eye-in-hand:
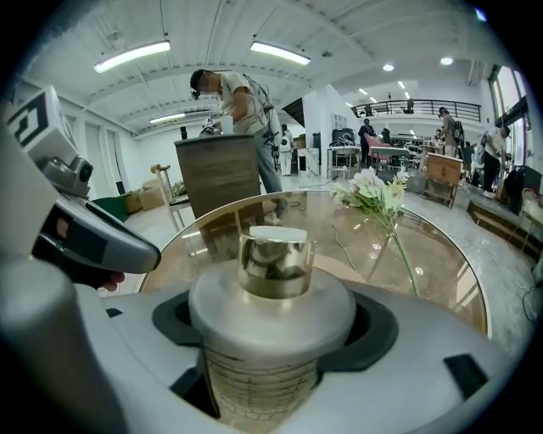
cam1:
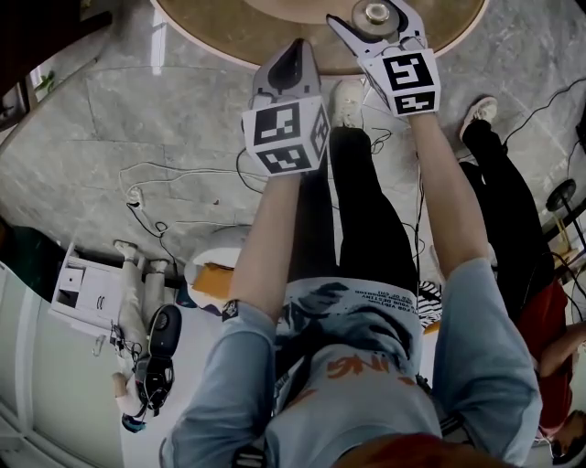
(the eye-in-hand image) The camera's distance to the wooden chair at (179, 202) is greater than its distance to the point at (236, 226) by thirty centimetres.
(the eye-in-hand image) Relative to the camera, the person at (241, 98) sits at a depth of eighty-two centimetres.
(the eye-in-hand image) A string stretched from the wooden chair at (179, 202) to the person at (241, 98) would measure ninety-four centimetres.
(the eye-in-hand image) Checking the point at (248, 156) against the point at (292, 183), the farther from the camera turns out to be the point at (292, 183).
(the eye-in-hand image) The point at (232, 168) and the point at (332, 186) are two hundred eleven centimetres apart.
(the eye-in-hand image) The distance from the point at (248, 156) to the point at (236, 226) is fifty-two centimetres.
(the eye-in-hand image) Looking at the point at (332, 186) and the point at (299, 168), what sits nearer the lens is the point at (332, 186).
